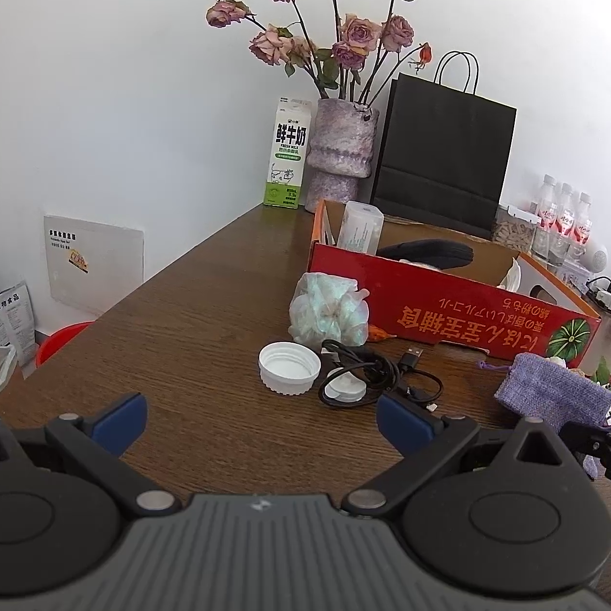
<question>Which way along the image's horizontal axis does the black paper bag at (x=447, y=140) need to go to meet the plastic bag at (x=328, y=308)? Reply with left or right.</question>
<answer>left</answer>
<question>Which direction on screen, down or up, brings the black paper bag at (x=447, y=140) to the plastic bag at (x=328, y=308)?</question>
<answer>down</answer>
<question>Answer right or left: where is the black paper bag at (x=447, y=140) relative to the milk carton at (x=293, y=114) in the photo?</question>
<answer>right</answer>
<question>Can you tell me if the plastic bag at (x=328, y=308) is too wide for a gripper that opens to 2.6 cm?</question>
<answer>yes</answer>
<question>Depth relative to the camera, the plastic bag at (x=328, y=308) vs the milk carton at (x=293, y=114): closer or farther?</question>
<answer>closer</answer>
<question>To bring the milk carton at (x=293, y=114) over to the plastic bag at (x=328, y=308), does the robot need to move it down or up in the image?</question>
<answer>down</answer>
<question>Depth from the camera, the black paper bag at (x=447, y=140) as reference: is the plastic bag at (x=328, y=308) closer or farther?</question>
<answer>closer</answer>
